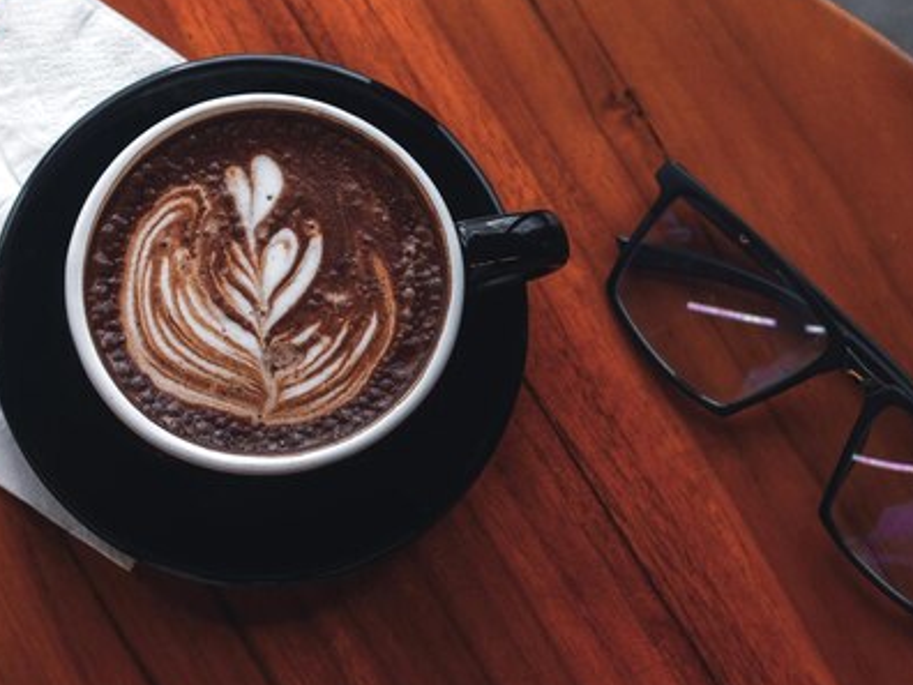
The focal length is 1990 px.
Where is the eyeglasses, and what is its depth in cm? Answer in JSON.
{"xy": [791, 342], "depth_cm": 55.9}
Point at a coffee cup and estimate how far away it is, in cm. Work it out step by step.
Location: (277, 282)
Edge pixels: (65, 305), (568, 250)
Size in the image = √((568 − 65)² + (305 − 250)²) = 506 px
Actual size ≈ 12.8 cm
Distance = focal length × actual size ÷ size in the image = 1990 × 12.8 ÷ 506 = 50.3 cm
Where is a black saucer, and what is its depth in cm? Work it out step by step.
Location: (210, 499)
Edge pixels: (8, 227), (455, 499)
Size in the image = √((455 − 8)² + (499 − 227)²) = 523 px
Actual size ≈ 13.8 cm
Distance = focal length × actual size ÷ size in the image = 1990 × 13.8 ÷ 523 = 52.5 cm
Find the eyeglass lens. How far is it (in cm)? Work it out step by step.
Location: (715, 310)
Edge pixels: (639, 245), (796, 374)
Size in the image = √((796 − 639)² + (374 − 245)²) = 203 px
Actual size ≈ 5.7 cm
Distance = focal length × actual size ÷ size in the image = 1990 × 5.7 ÷ 203 = 55.9 cm
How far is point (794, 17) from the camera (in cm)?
56.3
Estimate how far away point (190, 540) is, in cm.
51.7
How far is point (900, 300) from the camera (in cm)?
55.7
